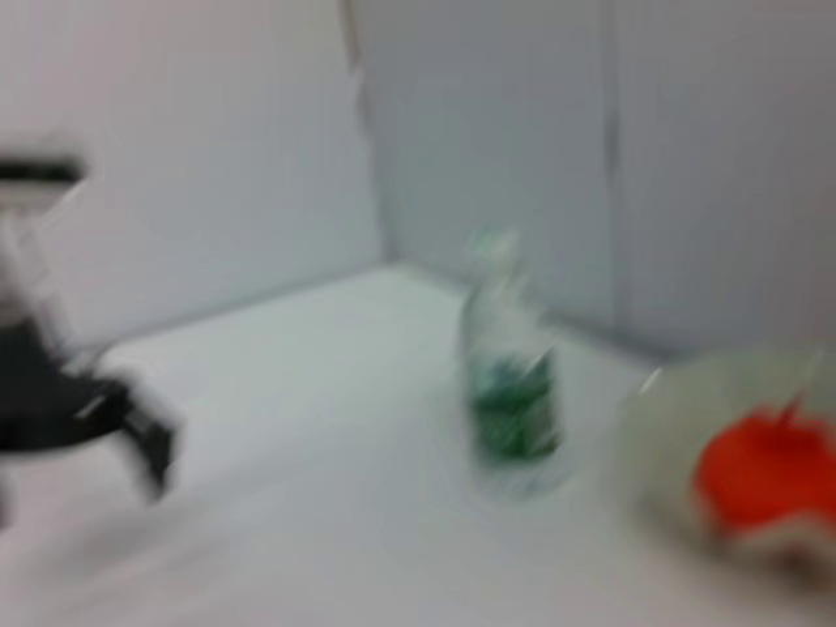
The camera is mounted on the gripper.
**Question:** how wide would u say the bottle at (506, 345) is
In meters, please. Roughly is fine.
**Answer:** 0.06 m

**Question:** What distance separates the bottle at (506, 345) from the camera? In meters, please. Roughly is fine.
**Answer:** 0.48 m

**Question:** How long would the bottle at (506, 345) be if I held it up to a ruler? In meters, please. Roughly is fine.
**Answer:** 0.17 m

